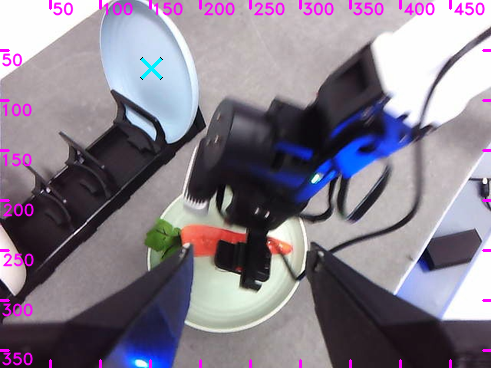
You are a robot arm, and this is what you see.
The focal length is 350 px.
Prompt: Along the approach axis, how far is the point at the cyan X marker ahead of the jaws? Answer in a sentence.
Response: For the fingertips to be even with the point at the cyan X marker, the arm must advance 418 mm.

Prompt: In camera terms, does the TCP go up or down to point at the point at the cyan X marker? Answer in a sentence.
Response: For the fingers to point right at the point at the cyan X marker, the wrist-cam view says move up.

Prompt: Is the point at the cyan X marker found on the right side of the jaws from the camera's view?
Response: No.

